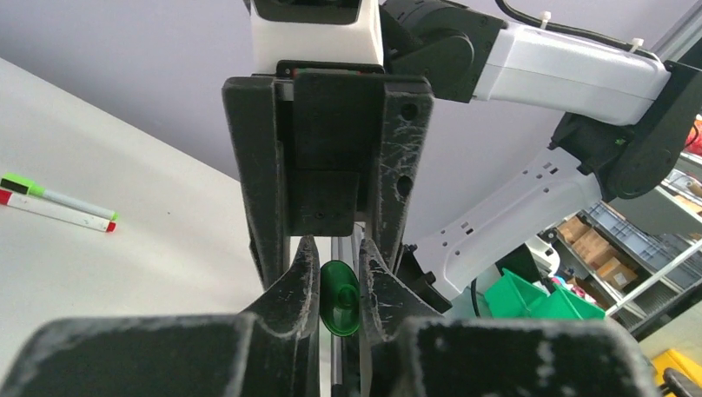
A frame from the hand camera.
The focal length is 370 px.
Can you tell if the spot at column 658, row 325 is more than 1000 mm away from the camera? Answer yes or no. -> yes
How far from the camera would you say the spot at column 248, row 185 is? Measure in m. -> 0.163 m
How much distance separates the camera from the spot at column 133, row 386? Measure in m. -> 0.030 m
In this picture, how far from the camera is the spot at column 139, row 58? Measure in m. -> 0.586 m
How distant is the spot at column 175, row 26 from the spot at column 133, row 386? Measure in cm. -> 65.9 cm
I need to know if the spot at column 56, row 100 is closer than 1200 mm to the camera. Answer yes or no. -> yes
